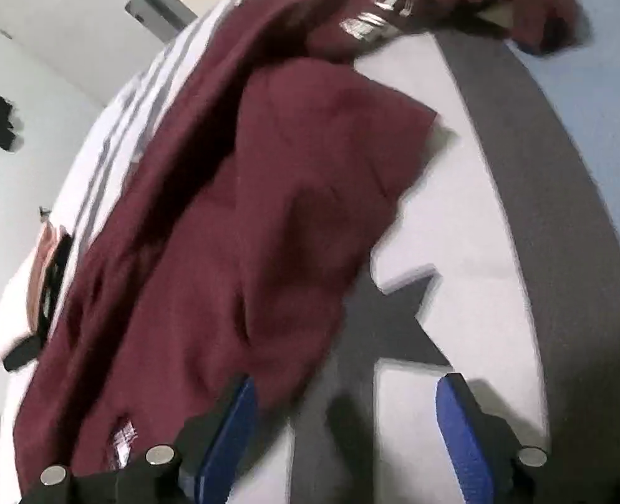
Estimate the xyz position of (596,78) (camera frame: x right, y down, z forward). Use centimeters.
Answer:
(13.7, -9.0, 13.7)

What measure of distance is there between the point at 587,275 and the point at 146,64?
7.769ft

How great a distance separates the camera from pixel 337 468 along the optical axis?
135 mm

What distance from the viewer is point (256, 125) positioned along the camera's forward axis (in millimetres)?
200

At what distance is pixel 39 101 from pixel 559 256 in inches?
103.16

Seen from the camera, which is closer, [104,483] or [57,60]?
[104,483]

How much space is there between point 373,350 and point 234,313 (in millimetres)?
70

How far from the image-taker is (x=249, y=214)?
0.571 feet

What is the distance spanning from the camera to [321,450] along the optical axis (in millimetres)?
143

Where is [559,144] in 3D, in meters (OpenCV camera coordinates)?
(0.106, -0.049, 0.137)

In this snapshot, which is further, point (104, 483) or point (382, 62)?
point (382, 62)

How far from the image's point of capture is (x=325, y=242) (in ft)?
0.564

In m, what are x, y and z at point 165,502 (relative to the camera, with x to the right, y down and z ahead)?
(-0.032, 0.052, 0.065)

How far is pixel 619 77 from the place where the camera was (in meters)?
0.129

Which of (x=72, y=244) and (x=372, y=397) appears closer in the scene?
(x=372, y=397)

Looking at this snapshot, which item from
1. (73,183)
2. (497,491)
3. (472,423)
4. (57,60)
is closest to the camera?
(497,491)

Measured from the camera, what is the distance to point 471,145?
165 mm

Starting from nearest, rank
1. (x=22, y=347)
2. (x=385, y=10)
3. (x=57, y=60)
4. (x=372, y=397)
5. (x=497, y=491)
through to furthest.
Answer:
1. (x=497, y=491)
2. (x=372, y=397)
3. (x=385, y=10)
4. (x=22, y=347)
5. (x=57, y=60)

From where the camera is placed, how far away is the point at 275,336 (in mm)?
168

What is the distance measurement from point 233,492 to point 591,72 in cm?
27.5

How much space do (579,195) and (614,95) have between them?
0.211 feet

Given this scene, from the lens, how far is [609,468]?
78 mm

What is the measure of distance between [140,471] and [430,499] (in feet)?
0.317
